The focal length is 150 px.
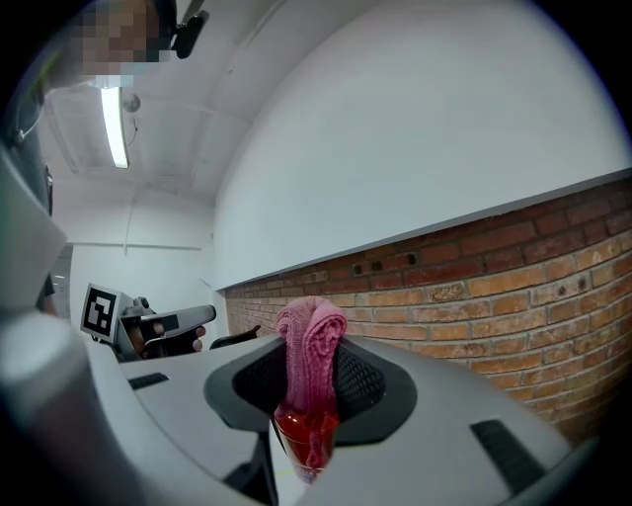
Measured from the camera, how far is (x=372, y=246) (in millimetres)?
422

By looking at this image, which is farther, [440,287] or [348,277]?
[348,277]

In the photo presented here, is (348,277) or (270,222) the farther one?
(270,222)

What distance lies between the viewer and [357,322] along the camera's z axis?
54.9 centimetres

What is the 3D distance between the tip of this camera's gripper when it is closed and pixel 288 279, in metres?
0.792

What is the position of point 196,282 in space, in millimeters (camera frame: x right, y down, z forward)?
(-1841, 334, 2041)

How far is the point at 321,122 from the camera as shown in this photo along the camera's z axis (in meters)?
0.467

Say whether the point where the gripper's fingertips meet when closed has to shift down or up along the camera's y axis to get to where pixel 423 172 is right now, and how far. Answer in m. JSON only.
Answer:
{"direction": "up", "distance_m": 0.252}

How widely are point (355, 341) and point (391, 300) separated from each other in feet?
1.469

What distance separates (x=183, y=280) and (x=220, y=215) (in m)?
1.176

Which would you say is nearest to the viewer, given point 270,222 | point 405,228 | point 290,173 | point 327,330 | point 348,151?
point 327,330

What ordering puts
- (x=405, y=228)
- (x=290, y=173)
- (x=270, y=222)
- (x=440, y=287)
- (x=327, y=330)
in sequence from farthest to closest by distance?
(x=270, y=222) → (x=290, y=173) → (x=440, y=287) → (x=405, y=228) → (x=327, y=330)

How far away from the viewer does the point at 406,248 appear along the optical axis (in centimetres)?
42.9

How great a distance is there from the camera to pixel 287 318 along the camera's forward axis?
9.8cm

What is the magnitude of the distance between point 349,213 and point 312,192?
0.614 feet

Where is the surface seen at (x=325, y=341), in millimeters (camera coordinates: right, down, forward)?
(9, 52, 90)

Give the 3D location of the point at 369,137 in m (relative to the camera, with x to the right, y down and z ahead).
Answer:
(0.167, -0.352, 0.341)

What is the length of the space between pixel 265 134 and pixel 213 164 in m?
1.491

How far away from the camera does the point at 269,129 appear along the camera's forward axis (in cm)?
84.4

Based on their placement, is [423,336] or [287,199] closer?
[423,336]

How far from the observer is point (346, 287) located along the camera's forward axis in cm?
59.6

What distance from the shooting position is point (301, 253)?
0.571 meters

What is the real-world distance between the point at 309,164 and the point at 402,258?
48.2cm

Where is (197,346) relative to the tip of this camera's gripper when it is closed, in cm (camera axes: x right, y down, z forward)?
(-16.7, 7.8, 7.2)

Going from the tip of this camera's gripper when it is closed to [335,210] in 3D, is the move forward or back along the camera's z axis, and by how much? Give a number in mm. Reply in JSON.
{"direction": "forward", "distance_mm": 342}

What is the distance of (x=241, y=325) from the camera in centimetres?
159.5

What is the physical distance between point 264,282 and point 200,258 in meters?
1.799
